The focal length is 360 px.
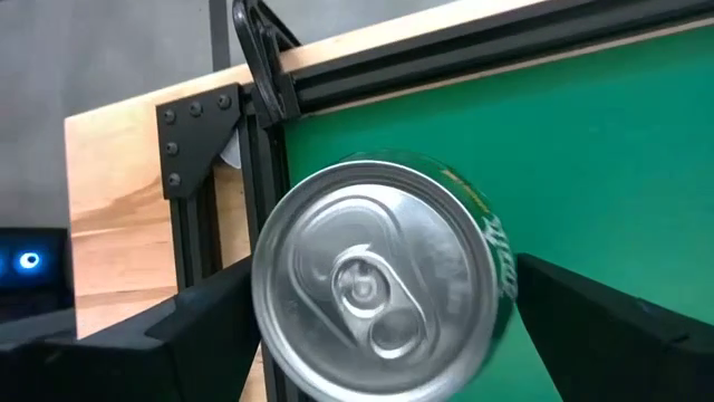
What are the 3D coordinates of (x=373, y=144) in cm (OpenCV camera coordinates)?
(0.7, -3.3, 20.2)

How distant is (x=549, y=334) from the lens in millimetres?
88

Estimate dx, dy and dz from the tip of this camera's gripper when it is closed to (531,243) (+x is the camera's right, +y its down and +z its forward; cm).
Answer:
(7.4, 0.0, 6.7)

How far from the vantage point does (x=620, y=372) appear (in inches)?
2.66

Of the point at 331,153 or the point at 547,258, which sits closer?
the point at 547,258

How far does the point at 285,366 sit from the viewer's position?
7.9cm

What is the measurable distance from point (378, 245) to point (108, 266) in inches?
10.39

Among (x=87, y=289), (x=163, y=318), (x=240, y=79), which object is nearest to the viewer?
(x=163, y=318)

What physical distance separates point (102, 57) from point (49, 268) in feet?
2.83

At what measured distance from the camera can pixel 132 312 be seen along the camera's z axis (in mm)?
251

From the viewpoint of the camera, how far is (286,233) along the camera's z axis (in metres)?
0.08

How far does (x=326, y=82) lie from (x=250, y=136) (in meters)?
0.06

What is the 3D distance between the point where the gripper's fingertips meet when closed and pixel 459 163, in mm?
97

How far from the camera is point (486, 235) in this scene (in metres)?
0.08

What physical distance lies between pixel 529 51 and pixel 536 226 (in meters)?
0.09

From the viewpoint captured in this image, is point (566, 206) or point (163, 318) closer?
point (163, 318)

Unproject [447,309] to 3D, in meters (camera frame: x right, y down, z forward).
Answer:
(0.018, 0.022, 0.074)

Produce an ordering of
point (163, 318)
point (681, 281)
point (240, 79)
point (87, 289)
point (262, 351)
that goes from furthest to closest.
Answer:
point (87, 289)
point (240, 79)
point (262, 351)
point (681, 281)
point (163, 318)

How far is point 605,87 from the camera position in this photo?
170 millimetres

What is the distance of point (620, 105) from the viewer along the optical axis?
167mm

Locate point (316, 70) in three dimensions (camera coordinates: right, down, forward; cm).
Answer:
(-2.4, -7.4, 19.9)

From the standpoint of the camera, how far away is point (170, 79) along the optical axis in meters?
1.28

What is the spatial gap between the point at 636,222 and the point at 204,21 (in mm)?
1430

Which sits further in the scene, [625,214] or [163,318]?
[625,214]

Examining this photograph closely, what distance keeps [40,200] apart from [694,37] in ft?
6.47

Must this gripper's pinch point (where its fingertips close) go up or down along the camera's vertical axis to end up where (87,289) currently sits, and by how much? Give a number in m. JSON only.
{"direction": "down", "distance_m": 0.045}

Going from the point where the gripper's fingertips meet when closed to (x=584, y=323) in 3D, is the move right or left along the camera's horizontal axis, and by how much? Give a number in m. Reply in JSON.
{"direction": "right", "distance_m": 0.038}
